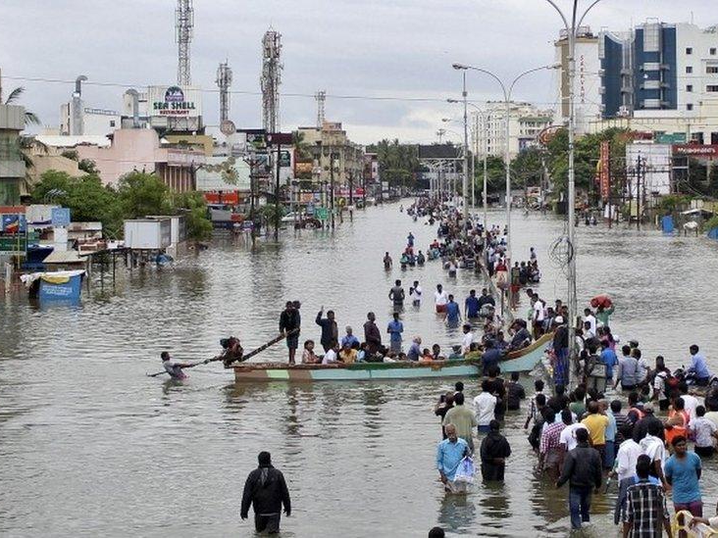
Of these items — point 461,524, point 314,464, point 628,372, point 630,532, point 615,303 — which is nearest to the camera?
point 630,532

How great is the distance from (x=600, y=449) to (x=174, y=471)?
19.3 feet

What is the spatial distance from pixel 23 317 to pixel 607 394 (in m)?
21.9

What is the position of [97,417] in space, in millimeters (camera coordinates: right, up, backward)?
(-4217, -2406, -25396)

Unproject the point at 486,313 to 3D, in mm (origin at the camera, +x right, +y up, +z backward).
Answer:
(3204, -1113, -39509)

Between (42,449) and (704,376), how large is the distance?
1077 centimetres

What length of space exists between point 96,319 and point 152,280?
16743mm

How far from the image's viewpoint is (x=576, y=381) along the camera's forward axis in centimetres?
2665

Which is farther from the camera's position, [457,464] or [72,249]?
[72,249]

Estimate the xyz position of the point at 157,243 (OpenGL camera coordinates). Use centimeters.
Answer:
(-862, 109, -6724)

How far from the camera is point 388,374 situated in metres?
28.4

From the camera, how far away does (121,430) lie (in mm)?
24135

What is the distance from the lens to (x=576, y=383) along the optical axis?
26.6m

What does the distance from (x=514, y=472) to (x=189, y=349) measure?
1638 cm

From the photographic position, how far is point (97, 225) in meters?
69.8

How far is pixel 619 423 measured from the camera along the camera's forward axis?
64.2ft

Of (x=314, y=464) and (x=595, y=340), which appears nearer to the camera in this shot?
(x=314, y=464)

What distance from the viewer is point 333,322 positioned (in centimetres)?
3161

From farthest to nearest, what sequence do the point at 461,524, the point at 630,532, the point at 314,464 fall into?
the point at 314,464 → the point at 461,524 → the point at 630,532

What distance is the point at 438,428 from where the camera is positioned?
23.7 m

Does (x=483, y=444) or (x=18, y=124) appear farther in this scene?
(x=18, y=124)

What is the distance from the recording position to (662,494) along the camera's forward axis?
14201mm

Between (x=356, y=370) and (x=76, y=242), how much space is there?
3779 cm
